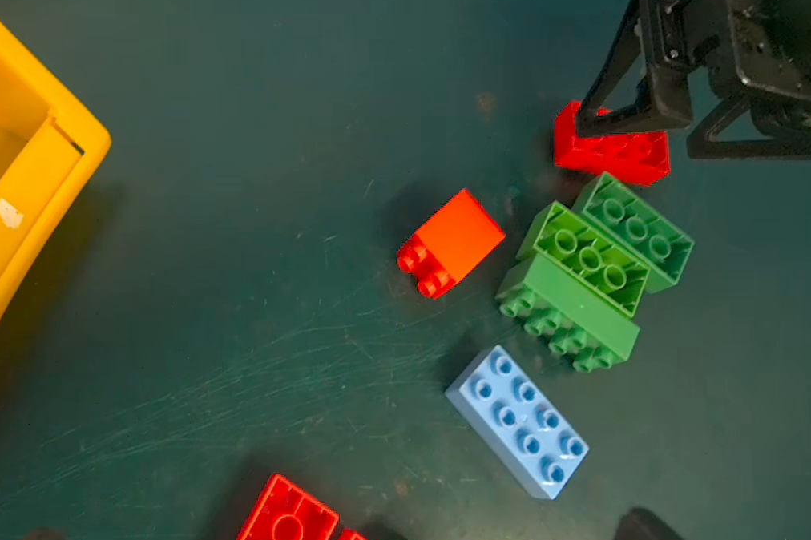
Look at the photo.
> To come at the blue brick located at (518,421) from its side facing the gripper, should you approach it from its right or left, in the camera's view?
left
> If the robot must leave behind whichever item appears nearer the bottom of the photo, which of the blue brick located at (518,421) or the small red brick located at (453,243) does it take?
the small red brick
